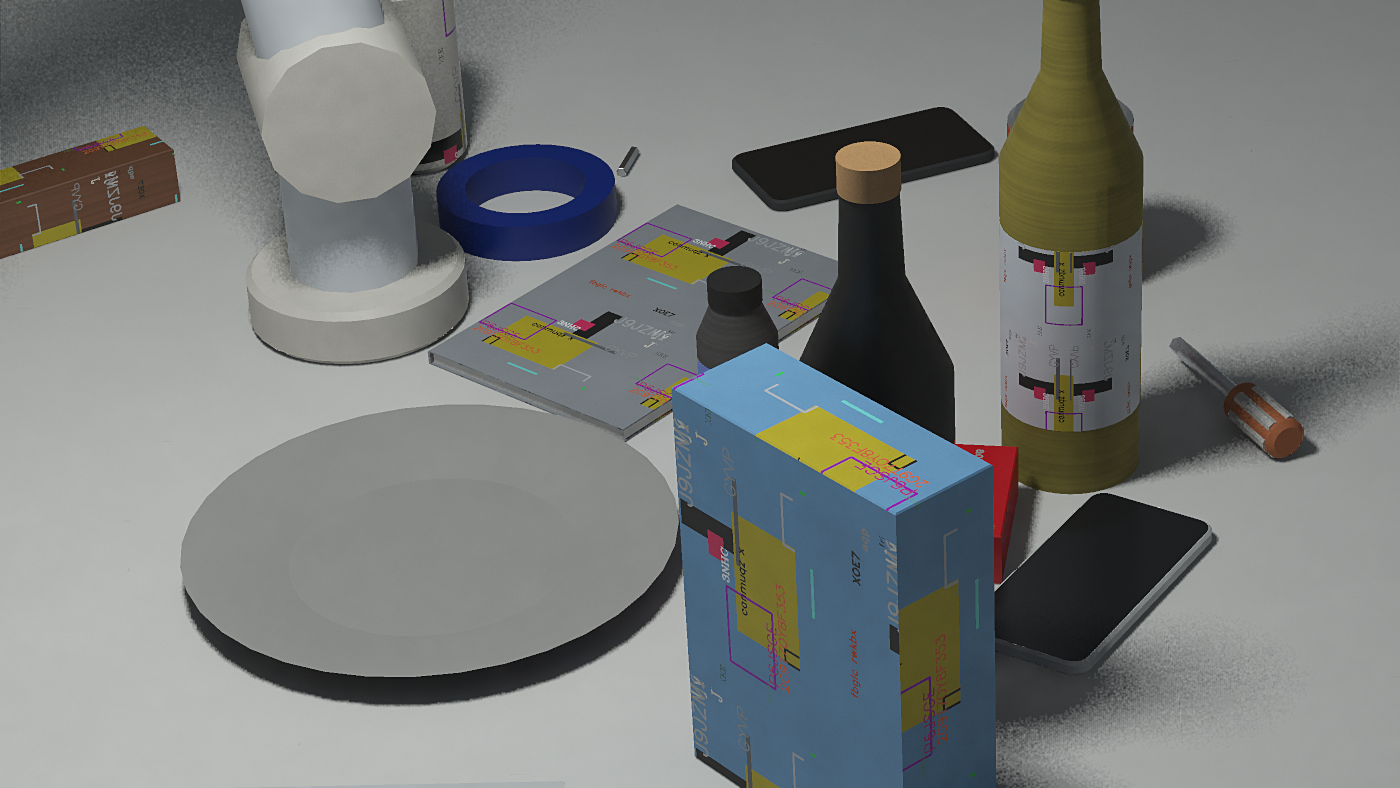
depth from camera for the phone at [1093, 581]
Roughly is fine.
~1.9 meters.
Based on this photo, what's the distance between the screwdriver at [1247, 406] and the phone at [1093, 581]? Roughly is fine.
~0.2 meters.
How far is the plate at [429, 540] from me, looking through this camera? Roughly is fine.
~1.9 meters.
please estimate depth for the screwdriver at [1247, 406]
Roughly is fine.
~2.0 meters.
